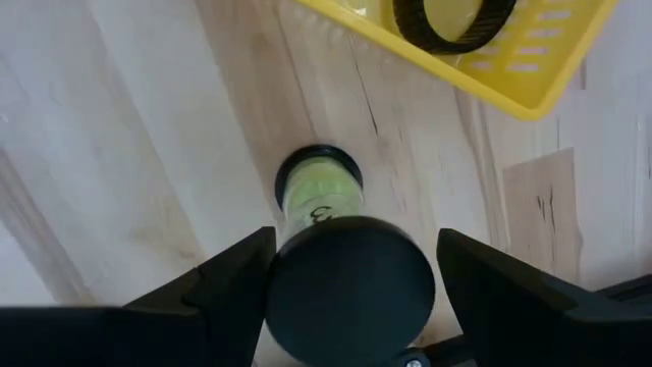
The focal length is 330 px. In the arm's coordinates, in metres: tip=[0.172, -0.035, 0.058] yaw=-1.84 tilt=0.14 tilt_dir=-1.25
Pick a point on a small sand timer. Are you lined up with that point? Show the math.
Small sand timer: pixel (318, 189)
Where the gripper would land: (359, 241)
Offset right in the image: about -0.010 m
Offset up in the image: about 0.008 m
Image right, in the arm's axes = (cos(yaw), sin(yaw)) = (cos(-1.84), sin(-1.84)) = (-0.266, -0.964)
Image up, in the arm's axes = (-sin(yaw), cos(yaw)) = (0.964, -0.266)
Move = offset right * image right + offset up * image up = -0.010 * (-0.266, -0.964) + 0.008 * (0.964, -0.266) = (0.010, 0.008) m
Goal = tip + move = (0.172, -0.035) + (0.010, 0.008) = (0.182, -0.027) m
Distance to move = sqrt(0.010^2 + 0.008^2) = 0.013 m
Lined up (within 0.02 m)? 0.013 < 0.02, so yes
